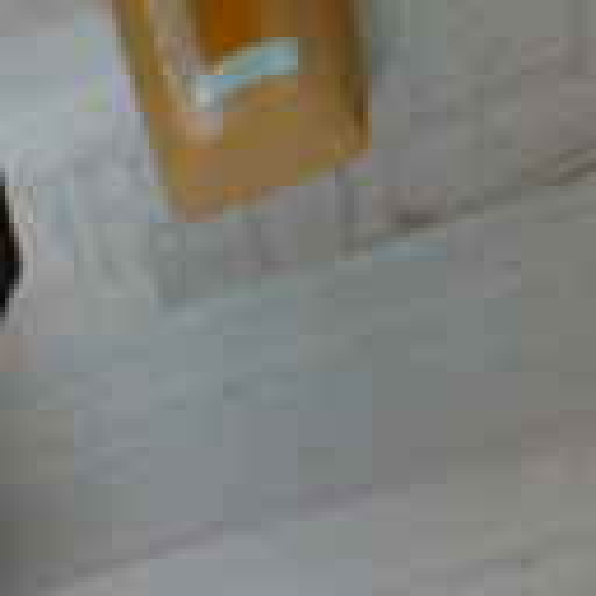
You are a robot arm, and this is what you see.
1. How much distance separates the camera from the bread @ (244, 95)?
roughly 10.3 cm
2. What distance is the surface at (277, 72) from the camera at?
roughly 10.2 cm
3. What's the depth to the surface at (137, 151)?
roughly 13.3 cm
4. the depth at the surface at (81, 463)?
roughly 17.1 cm
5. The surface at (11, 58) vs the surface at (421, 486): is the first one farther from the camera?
no
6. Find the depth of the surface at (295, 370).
roughly 16.3 cm
